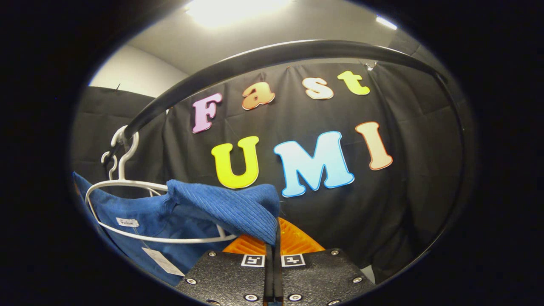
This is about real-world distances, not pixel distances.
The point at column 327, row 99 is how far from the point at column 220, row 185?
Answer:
approx 822 mm
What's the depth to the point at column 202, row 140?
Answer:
The depth is 764 mm.
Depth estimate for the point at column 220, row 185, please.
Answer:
678 mm, roughly.
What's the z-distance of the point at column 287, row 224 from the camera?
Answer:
The depth is 122 mm.
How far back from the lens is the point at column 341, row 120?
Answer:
648 mm or so.
